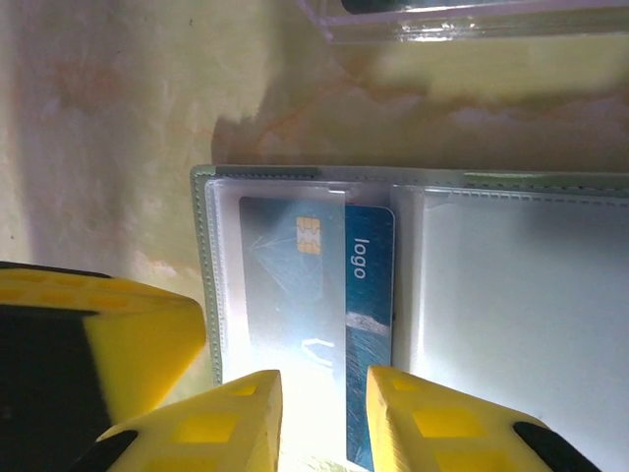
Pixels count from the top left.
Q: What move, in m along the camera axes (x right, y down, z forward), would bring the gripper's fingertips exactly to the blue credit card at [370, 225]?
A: (0.013, -0.040, 0.014)
